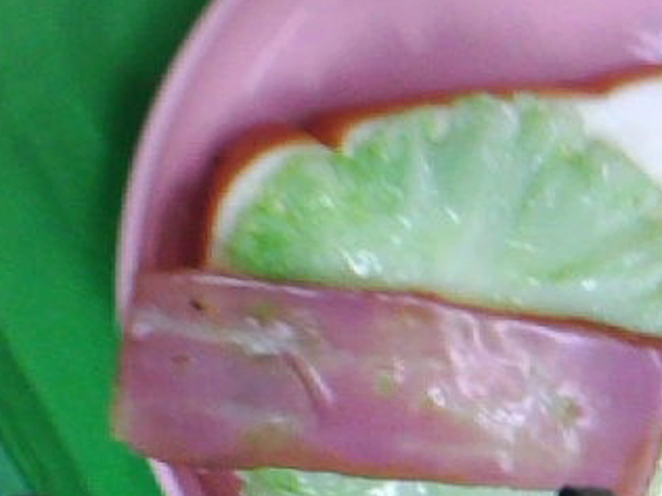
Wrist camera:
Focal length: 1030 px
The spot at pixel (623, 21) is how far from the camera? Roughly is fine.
246 mm.

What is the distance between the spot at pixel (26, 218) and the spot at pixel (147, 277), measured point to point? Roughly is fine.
44 mm.

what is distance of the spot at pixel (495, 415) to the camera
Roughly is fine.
236 mm.

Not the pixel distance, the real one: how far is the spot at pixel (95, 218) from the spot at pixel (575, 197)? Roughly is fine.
112 mm.

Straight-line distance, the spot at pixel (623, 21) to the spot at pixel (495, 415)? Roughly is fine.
96 mm.

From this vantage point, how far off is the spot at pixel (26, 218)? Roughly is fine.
246 mm.

